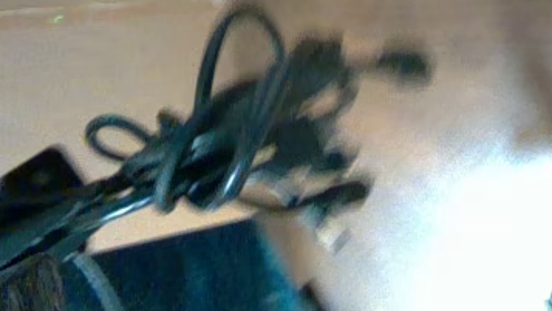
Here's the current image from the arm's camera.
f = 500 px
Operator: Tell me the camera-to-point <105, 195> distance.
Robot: ~22.1 centimetres
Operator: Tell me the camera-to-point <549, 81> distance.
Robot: ~18.9 centimetres
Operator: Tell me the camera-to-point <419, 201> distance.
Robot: ~31.2 centimetres
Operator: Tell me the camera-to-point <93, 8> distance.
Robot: ~78.4 centimetres
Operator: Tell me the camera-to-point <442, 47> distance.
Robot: ~25.5 centimetres
